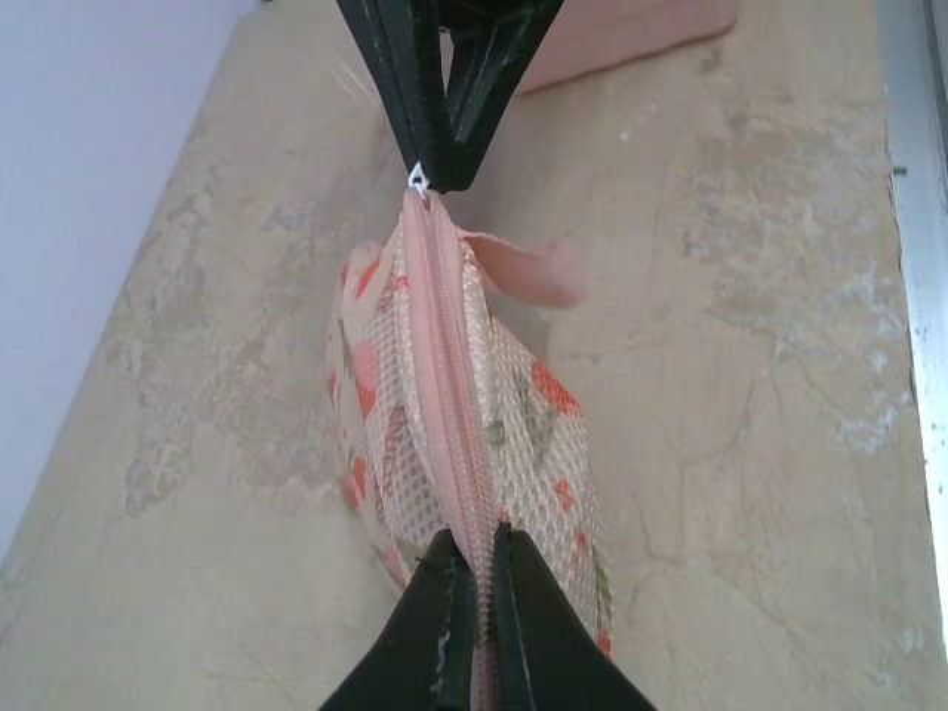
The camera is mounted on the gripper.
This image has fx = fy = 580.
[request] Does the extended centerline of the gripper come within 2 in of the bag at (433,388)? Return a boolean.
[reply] true
